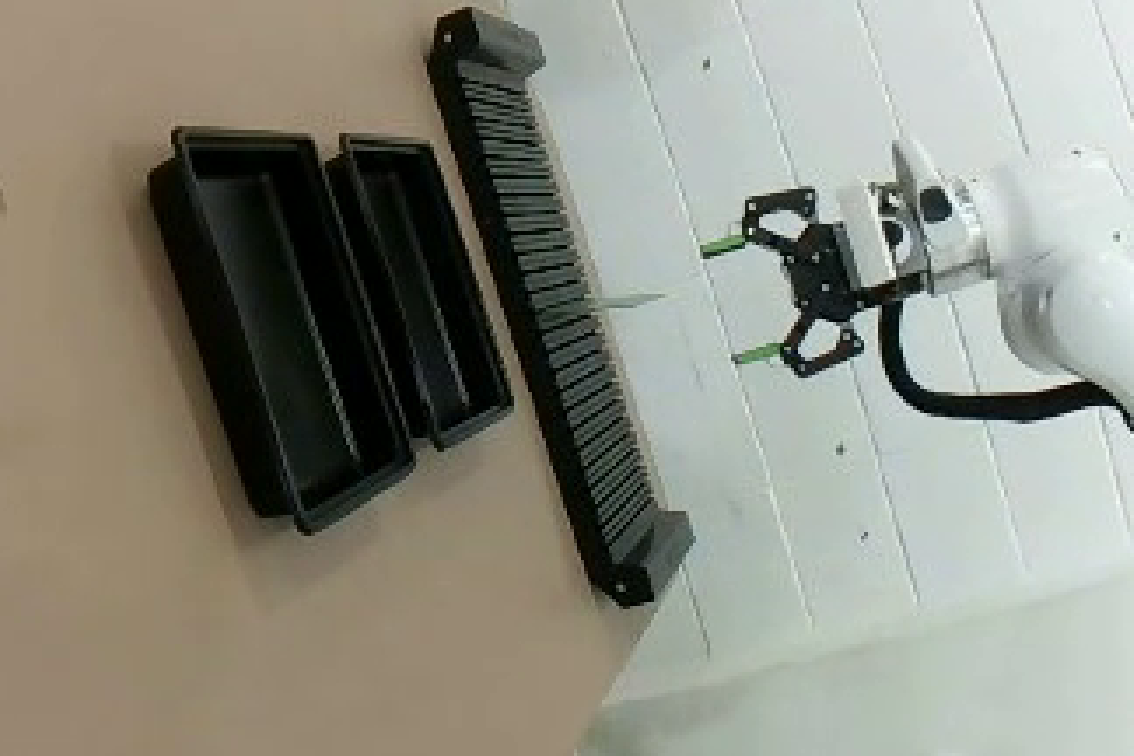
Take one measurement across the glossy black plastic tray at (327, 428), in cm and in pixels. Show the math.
True size ≈ 19.1 cm
Opposite edges: (220, 129), (342, 516)
Size in pixels = √((342 - 220)² + (516 - 129)²) = 406 px
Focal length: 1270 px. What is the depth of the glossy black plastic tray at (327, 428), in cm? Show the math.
Depth = focal length × true size / size in pixels = 1270 × 19.1 / 406 = 59.7 cm
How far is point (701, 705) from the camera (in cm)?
221.0
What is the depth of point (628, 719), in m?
2.260
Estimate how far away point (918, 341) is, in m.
2.038
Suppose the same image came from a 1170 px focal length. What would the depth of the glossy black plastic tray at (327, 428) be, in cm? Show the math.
Depth = focal length × true size / size in pixels = 1170 × 19.1 / 406 = 55.0 cm
